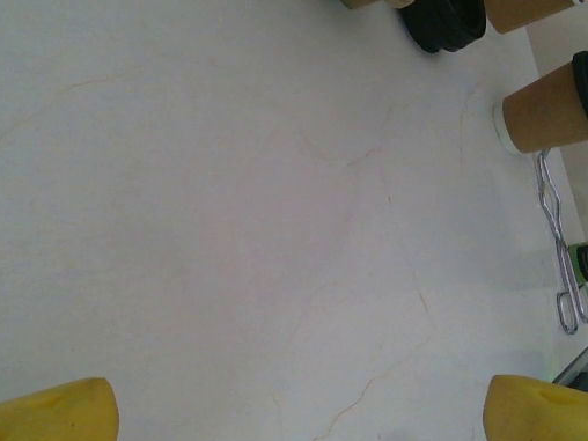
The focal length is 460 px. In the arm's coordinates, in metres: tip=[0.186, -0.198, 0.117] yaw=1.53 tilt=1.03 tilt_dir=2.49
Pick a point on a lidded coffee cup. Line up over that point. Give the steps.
Lidded coffee cup: at (561, 100)
Spot straight below the gripper: (103, 395)
Gap right in the image: about 0.368 m
Gap up in the image: about 0.255 m
Image right, in the arm's axes = (cos(yaw), sin(yaw)) = (cos(1.53), sin(1.53)) = (0.041, 0.999)
Image up, in the arm's axes = (-sin(yaw), cos(yaw)) = (-0.999, 0.041)
Move = gap right * image right + gap up * image up = 0.368 * (0.041, 0.999) + 0.255 * (-0.999, 0.041) = (-0.240, 0.378) m
Goal = tip + move = (0.186, -0.198) + (-0.240, 0.378) = (-0.054, 0.180) m
Length of the move = sqrt((-0.240)^2 + 0.378^2) = 0.448 m
Already lined up (within 0.02 m)? 0.448 >= 0.02, so no
